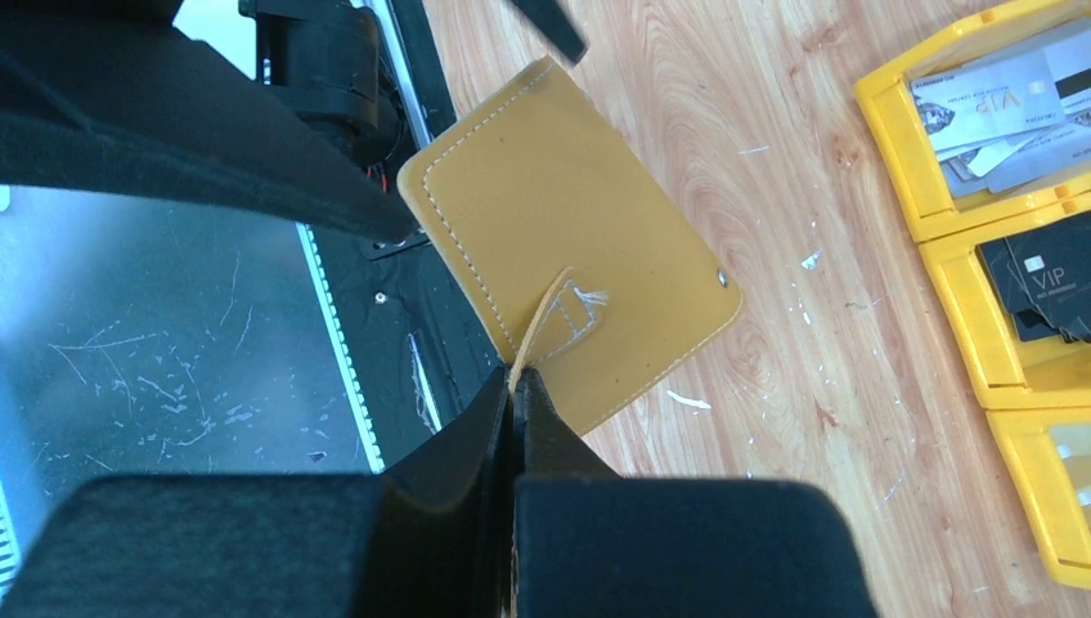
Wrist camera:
the tan leather at (574, 251) width, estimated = 0.084m
